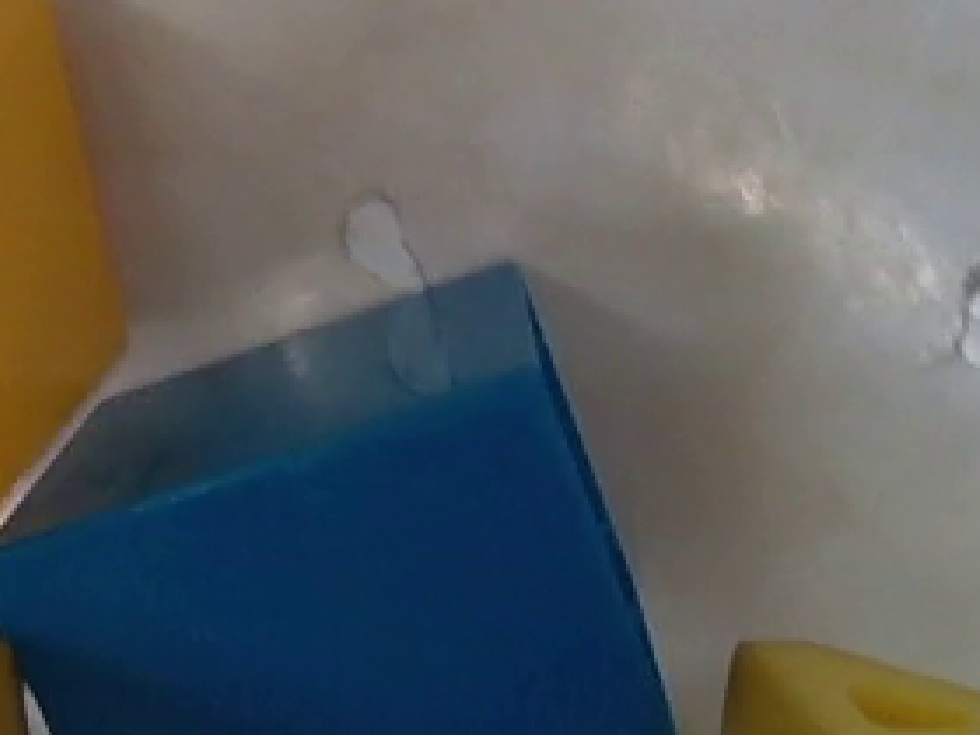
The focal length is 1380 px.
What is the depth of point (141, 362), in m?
0.12
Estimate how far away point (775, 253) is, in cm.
11.3
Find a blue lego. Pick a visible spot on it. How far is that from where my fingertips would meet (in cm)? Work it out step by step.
Where the fingertips would meet: at (377, 710), depth ≈ 9.3 cm
Blue lego: at (334, 631), depth ≈ 8.7 cm
Forward = object depth − fingertip depth = 8.7 − 9.3 = -0.6 cm
Right of the fingertips ≈ -0.3 cm
Down from the fingertips ≈ -0.7 cm
Distance = √(forward² + right² + down²) = √((-0.6)² + (-0.3)² + (-0.7)²) = 1.0 cm
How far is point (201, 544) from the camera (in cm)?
8.7
